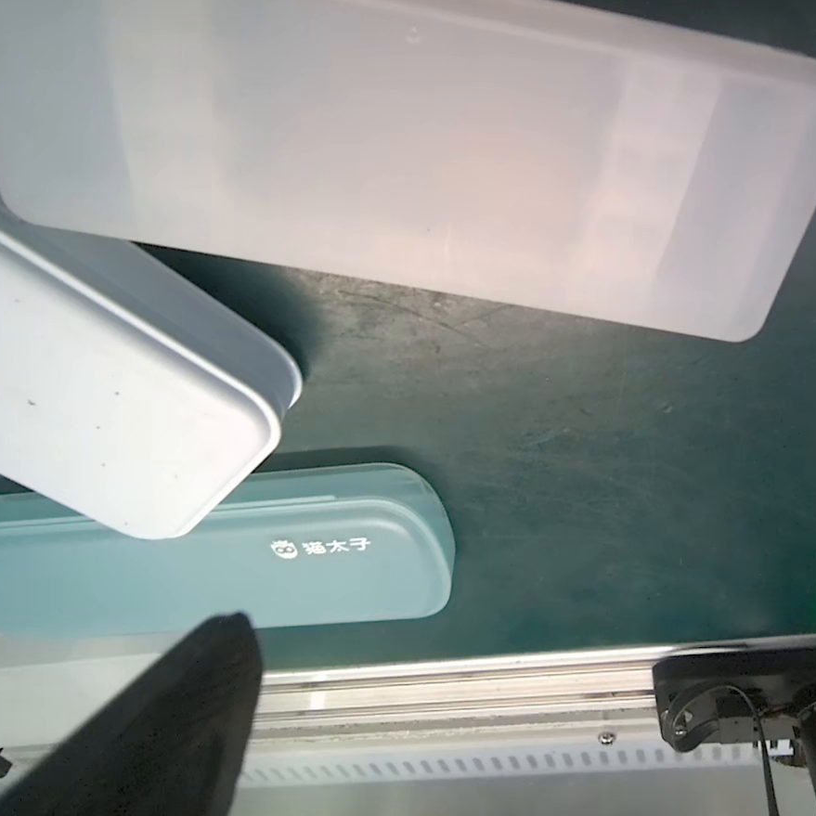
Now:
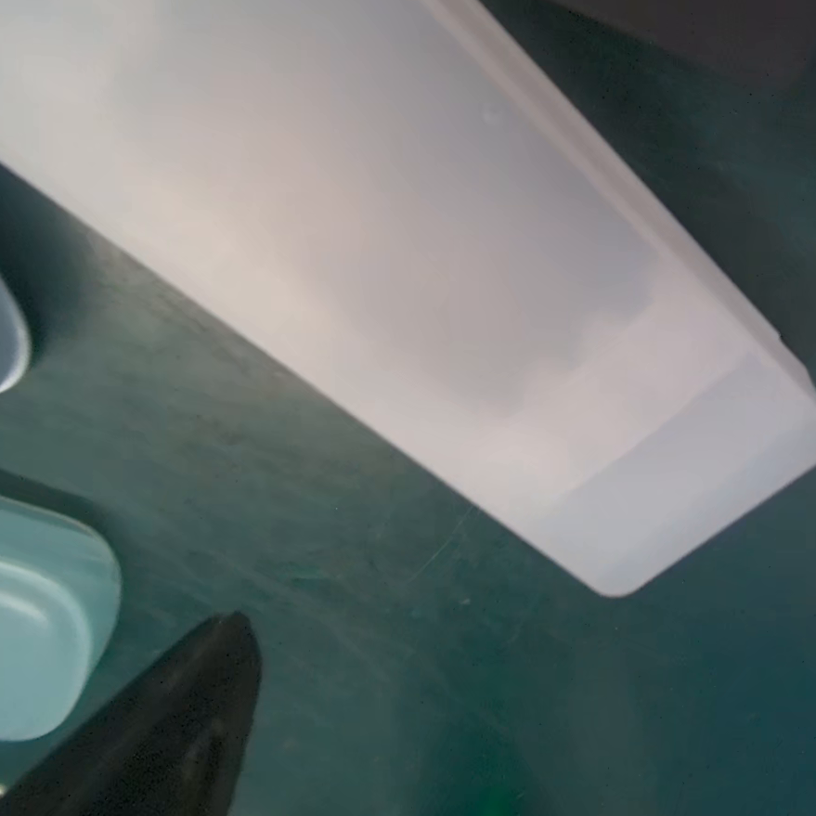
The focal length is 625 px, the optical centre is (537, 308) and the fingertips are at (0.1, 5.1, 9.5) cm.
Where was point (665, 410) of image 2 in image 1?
[689, 167]
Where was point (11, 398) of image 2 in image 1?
[305, 402]
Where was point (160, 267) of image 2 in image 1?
[326, 268]
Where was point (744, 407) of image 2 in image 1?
[750, 125]
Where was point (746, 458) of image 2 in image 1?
[786, 166]
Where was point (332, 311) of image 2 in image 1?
[425, 235]
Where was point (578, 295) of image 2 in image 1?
[570, 117]
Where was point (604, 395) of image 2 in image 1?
[633, 181]
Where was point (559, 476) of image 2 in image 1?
[641, 264]
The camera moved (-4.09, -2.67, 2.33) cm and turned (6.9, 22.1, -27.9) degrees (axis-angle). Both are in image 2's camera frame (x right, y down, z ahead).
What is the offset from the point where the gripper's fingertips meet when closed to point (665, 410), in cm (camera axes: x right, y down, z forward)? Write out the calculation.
Match in image 1: (689, 167)
Lens distortion: small
Corrected for the turn = (689, 167) rotated by (-6.9, -22.1, 27.9) degrees = (481, 272)
Disparity in x = 481 - 665 = -184 px
Pixels from centre = 481 - 537 = -56 px
Depth = (focal length * move right - pixels from centre * move ahead) / disparity = (625 * (-4.09) - (-56) * 2.33) / (-184) = (-2556.25 - (-130.48)) / (-184) = -2425.77 / (-184) = 13.2 cm
Right of the camera ~ 2.7 cm
Down from the camera ~ 2.0 cm
From the fingertips = (right, down, depth) - fingertips = (2.7, 2.0, 13.2) - (0.1, 5.1, 9.5) = (2.6, -3.1, 3.7) cm
Between the fingers? no
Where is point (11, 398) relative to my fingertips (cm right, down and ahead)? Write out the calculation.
Match in image 1: (305, 402)
Lens distortion: small
Corrected for the turn = (305, 402) rotated by (-6.9, -22.1, 27.9) degrees = (-79, 289)
Disparity in y = 289 - 398 = -109 px
Pixels from centre = 289 - 308 = -19 px
Depth = (focal length * move down - pixels from centre * move ahead) / disparity = (625 * (-2.67) - (-19) * 2.33) / (-109) = (-1668.75 - (-44.27)) / (-109) = -1624.48 / (-109) = 14.9 cm
Right of the camera ~ -12.6 cm
Down from the camera ~ 2.0 cm
From the fingertips = (right, down, depth) - fingertips = (-12.6, 2.0, 14.9) - (0.1, 5.1, 9.5) = (-12.7, -3.1, 5.4) cm
Between the fingers? no
